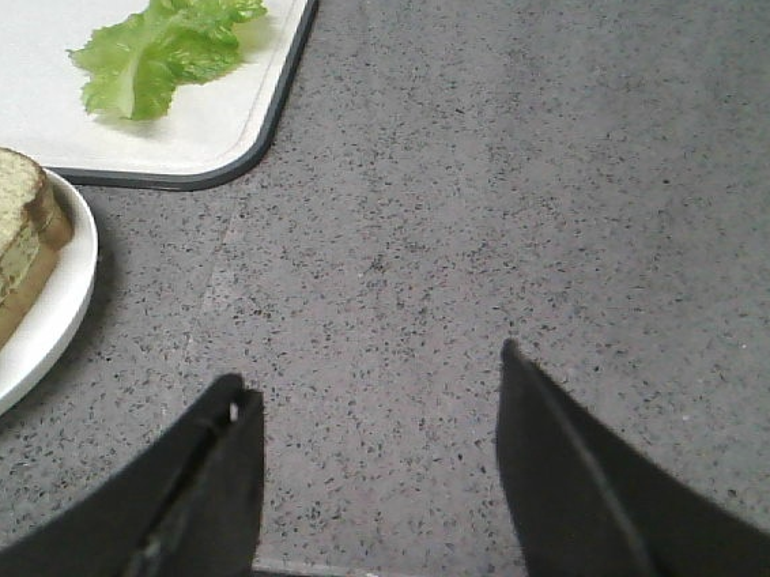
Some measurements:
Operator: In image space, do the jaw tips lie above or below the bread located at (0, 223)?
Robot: The jaw tips appear below the bread located at (0, 223) in the picture.
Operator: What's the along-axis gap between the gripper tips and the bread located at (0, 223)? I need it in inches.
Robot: Approx. 7.8 inches.
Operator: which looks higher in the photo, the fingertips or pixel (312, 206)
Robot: Pixel (312, 206) is higher in the photo.
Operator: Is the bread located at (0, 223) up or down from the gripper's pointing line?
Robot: Move down.
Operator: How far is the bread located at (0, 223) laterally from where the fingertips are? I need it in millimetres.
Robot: Roughly 174 millimetres to the left.
